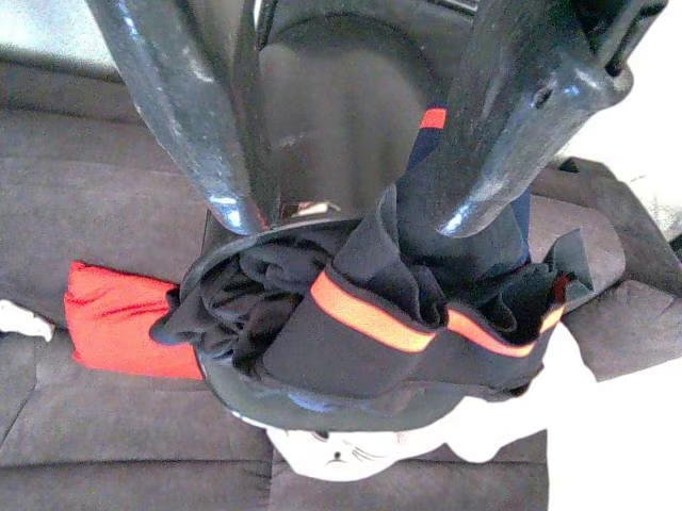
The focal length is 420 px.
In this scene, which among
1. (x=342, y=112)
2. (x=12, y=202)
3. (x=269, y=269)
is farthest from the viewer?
(x=12, y=202)

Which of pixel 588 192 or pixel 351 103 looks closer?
pixel 351 103

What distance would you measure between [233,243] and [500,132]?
0.160 metres

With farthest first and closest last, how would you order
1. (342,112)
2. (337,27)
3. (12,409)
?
(12,409), (337,27), (342,112)

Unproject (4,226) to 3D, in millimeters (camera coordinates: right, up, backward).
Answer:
(-552, 56, -681)

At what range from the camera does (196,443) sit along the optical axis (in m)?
1.043

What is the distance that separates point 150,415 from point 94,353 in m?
0.230

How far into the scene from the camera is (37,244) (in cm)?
71.4

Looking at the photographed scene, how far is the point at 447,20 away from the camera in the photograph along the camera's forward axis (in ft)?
1.451

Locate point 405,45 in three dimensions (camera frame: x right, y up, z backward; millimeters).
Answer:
(65, 223, -434)

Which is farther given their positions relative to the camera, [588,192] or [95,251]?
[588,192]

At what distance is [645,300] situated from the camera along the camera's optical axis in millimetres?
913

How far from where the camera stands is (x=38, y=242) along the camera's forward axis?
0.710m

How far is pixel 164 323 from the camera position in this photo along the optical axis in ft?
1.019

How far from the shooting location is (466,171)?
8.0 cm

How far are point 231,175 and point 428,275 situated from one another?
0.140m

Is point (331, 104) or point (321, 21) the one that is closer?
point (331, 104)

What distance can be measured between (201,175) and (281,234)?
0.475 feet

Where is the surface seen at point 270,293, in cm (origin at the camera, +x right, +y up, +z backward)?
(-3.9, -1.8, -22.9)

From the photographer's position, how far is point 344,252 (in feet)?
0.588

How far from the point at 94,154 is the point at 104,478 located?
0.760 metres

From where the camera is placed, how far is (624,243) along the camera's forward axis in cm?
100.8

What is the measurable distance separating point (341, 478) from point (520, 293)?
0.972 meters
